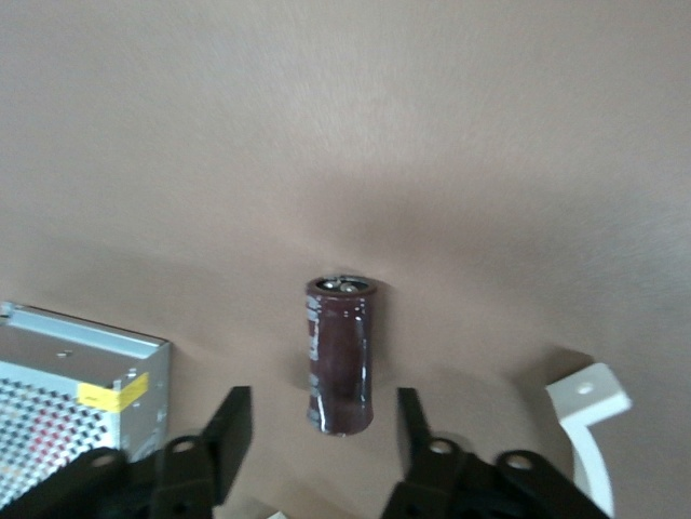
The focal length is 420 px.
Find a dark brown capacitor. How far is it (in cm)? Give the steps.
Position in the image: (340, 355)
Endpoints: (341, 275), (341, 435)
Size in pixels = 435 - 275 = 160 px
Physical size ≈ 6.5 cm
Depth = focal length × physical size / size in pixels = 420 × 6.5 / 160 = 17.1 cm
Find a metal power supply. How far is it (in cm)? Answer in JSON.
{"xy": [77, 380], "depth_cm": 17.5}
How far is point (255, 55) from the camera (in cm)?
16.5
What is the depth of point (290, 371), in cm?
19.8
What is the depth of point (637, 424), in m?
0.175
